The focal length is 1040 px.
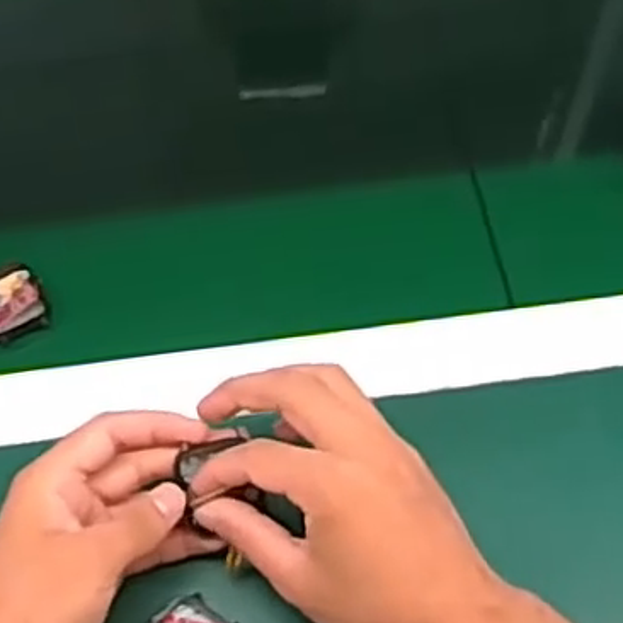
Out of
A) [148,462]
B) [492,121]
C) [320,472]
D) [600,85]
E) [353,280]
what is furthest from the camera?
[492,121]

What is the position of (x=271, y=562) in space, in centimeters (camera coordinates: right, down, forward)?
(-1.6, 10.3, 41.7)

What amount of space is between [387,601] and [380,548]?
0.021m

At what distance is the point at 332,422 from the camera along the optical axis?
41.9 centimetres

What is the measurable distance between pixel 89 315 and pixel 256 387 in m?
0.223

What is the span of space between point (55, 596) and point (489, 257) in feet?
1.008

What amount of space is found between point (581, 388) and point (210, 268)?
238mm

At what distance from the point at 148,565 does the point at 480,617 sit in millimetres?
152

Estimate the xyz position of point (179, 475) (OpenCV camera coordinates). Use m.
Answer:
(-0.058, 0.072, 0.450)

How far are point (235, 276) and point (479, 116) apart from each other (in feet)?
2.413

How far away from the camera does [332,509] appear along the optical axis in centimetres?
39.8

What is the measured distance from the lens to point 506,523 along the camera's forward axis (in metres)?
0.502

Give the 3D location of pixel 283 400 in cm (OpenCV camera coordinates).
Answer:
(-1.2, 3.7, 42.9)

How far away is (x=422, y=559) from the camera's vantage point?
1.308ft

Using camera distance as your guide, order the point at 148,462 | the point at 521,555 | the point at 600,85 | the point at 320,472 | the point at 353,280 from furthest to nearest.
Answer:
the point at 600,85, the point at 353,280, the point at 521,555, the point at 148,462, the point at 320,472

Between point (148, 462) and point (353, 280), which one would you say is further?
point (353, 280)

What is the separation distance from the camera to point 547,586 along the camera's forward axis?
1.604ft

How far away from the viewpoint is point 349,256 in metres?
0.628

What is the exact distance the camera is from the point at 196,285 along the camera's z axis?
2.104 feet

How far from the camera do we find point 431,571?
398 mm

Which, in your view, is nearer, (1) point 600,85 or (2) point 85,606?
(2) point 85,606

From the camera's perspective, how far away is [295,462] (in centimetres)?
41.0

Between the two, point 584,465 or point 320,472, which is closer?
point 320,472
